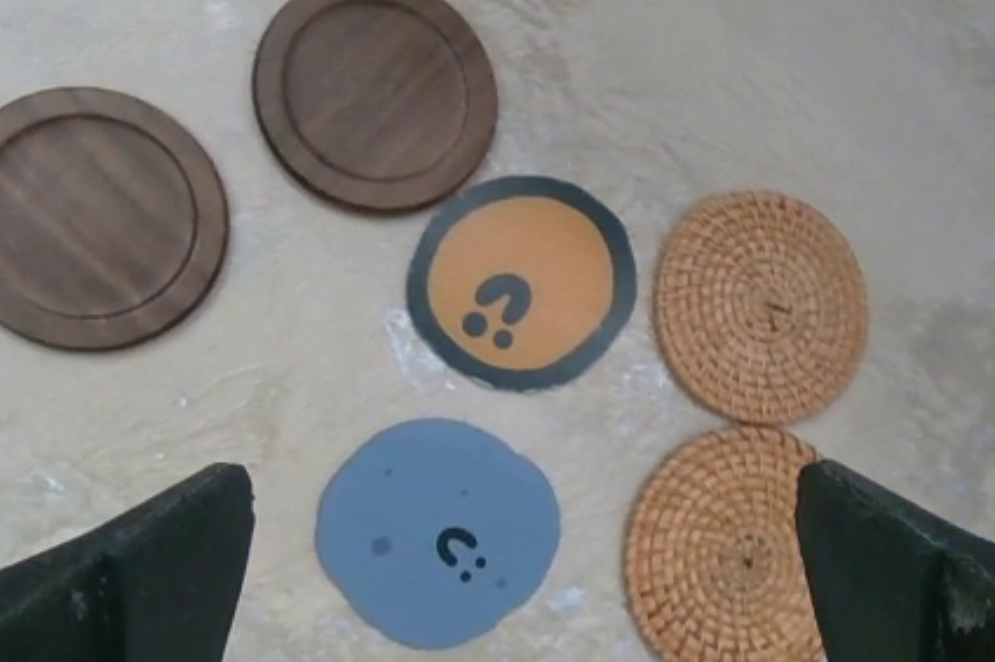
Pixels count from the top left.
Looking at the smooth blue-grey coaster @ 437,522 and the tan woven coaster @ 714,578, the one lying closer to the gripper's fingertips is the smooth blue-grey coaster.
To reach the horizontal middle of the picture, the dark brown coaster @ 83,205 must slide right.
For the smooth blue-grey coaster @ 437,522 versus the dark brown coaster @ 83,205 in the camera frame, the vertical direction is down.
